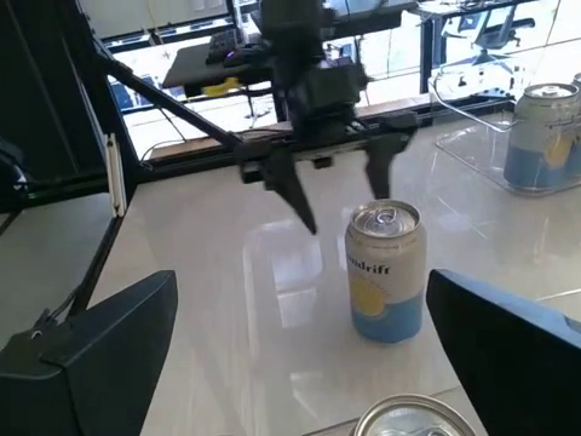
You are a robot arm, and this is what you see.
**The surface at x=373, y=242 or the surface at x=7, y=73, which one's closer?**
The surface at x=373, y=242.

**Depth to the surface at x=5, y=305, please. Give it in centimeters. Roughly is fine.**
About 50 cm.

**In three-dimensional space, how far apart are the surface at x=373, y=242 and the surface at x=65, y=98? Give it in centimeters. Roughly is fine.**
About 281 cm.

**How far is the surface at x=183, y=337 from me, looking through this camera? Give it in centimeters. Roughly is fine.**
About 41 cm.

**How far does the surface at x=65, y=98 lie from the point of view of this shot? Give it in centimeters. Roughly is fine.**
About 250 cm.

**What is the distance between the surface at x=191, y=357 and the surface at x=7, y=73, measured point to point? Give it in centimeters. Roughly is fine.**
About 285 cm.

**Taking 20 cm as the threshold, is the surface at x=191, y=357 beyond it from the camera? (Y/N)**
Y.

